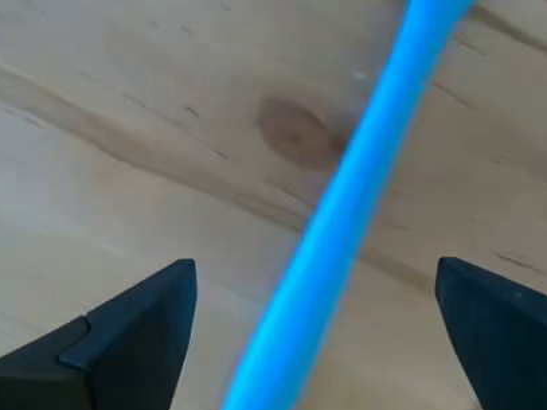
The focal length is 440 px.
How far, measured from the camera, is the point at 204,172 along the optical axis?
5.78 inches

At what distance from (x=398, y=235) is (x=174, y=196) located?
78mm

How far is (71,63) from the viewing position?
14.1cm

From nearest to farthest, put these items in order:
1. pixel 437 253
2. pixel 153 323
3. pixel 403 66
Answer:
pixel 153 323 < pixel 403 66 < pixel 437 253

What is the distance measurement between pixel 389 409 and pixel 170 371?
11.2 centimetres

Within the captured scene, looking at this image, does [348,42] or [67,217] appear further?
[67,217]

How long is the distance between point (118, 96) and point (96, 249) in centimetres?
5.6

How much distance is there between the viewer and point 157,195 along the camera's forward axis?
0.151 metres

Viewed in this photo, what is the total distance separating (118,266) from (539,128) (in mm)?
149

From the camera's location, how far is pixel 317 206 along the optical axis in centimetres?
14.6

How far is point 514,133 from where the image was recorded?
134mm

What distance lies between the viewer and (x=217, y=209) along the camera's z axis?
150 millimetres

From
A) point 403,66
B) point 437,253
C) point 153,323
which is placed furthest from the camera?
point 437,253

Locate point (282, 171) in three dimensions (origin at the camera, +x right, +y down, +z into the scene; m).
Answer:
(0.003, -0.011, 0.144)

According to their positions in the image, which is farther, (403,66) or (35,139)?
(35,139)

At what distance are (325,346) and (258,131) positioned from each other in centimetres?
8.2

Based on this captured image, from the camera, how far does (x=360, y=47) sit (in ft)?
0.431

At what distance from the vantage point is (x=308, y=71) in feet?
0.442

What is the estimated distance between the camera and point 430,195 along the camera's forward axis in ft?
0.465

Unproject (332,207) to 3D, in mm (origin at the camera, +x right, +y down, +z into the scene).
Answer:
(19, 1, 137)

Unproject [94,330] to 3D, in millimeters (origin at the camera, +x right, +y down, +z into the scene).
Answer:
(-28, 19, 68)

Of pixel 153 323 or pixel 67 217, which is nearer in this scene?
pixel 153 323

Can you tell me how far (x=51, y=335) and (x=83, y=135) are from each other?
0.316 feet
